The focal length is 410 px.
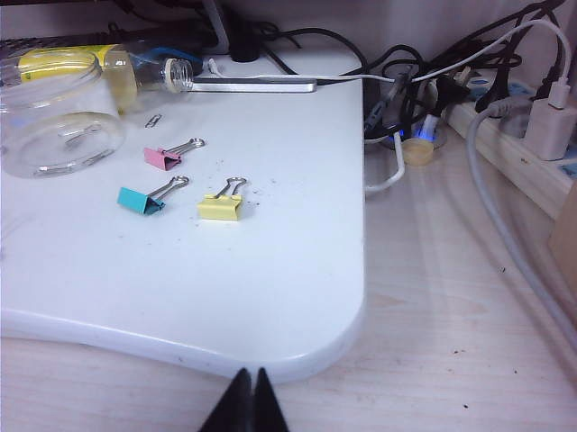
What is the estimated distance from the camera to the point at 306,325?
0.635 feet

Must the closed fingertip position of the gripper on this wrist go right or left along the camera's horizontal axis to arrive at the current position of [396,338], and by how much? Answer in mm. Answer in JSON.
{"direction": "right", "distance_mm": 72}

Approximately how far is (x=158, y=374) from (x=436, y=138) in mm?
363

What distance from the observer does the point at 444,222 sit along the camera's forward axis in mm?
341

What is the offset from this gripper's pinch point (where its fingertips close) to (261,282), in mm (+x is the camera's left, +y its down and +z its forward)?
(8, -1, 121)

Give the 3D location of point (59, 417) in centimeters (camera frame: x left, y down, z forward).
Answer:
(12.8, 11.1, 22.4)

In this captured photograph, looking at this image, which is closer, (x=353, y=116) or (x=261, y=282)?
(x=261, y=282)

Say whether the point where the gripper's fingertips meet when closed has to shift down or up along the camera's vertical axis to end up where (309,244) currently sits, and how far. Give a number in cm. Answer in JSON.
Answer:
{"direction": "up", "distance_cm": 2.0}

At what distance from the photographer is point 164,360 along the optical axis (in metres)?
0.20

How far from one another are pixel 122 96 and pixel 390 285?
11.89 inches

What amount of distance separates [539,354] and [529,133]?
0.642ft

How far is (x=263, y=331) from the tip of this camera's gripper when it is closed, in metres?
0.10

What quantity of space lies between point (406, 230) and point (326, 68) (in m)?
0.24

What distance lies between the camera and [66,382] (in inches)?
9.49

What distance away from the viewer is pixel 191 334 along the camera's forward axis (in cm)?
19.3

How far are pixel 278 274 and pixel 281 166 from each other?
11.2 cm

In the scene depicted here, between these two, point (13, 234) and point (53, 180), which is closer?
point (13, 234)

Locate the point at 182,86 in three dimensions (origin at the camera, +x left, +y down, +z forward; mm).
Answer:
(111, -128, 410)

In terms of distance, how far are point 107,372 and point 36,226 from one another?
0.10 metres

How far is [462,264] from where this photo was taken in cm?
30.1

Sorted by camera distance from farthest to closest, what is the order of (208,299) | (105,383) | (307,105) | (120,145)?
(307,105) > (120,145) > (105,383) > (208,299)

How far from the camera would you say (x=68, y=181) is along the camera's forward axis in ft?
1.01

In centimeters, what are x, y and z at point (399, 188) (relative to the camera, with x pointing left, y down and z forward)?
(-9.9, -2.5, 38.4)

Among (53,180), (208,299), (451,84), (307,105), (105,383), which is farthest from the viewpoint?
(451,84)

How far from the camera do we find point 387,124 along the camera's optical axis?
42.2cm

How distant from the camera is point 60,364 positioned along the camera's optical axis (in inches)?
9.87
